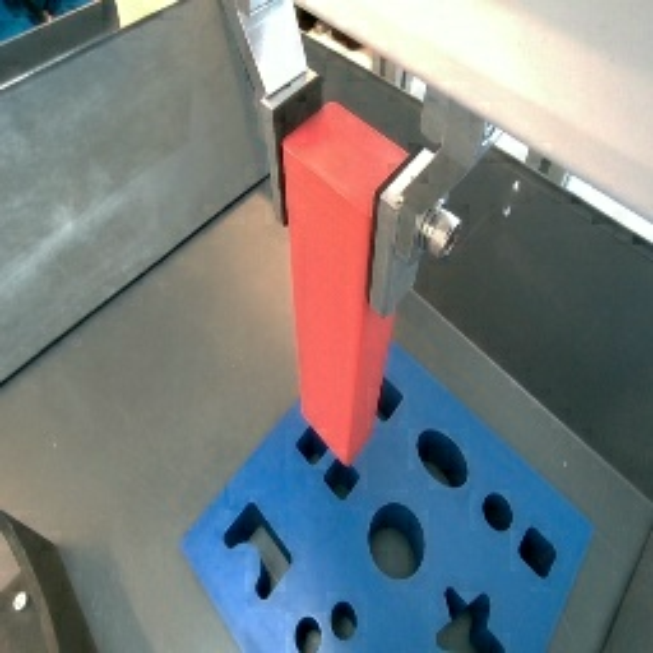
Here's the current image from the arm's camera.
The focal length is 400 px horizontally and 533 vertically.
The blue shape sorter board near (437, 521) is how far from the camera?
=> 30.8 centimeters.
